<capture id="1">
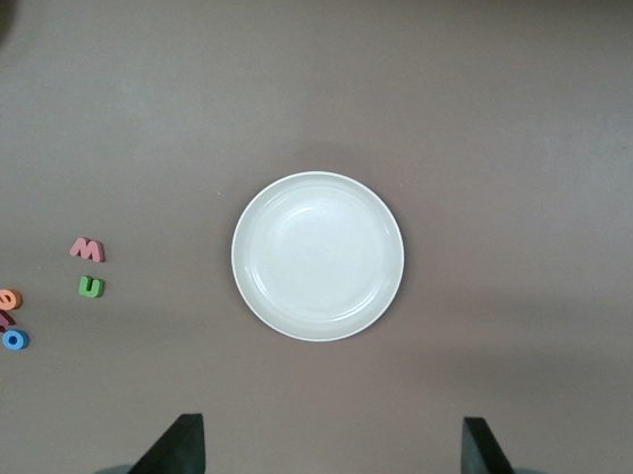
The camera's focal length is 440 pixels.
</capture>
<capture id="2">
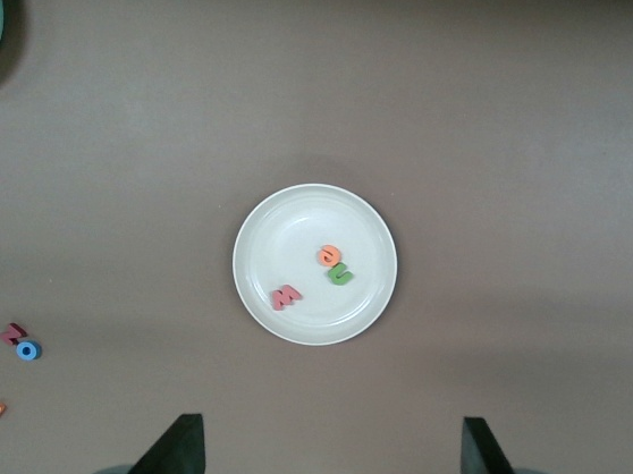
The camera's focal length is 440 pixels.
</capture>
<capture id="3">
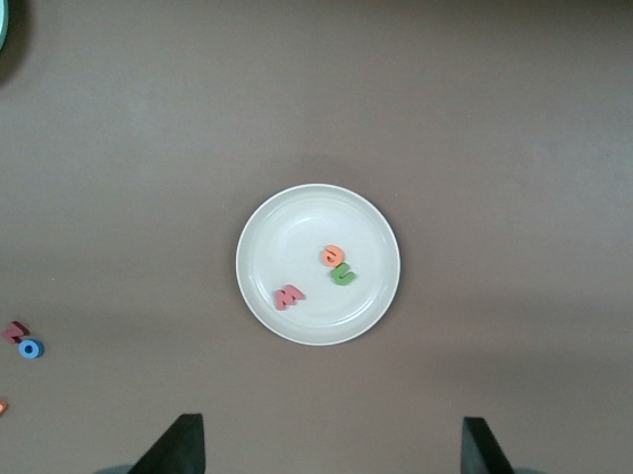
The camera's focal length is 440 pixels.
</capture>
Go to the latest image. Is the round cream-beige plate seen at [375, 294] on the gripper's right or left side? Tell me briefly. I'd say right.
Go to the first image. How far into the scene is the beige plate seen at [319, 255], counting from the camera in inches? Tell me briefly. The beige plate seen at [319, 255] sits about 20.7 in away.
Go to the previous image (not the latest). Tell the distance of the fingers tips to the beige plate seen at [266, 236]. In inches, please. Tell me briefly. Close to 16.0 in.
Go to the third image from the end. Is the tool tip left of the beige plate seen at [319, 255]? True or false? False
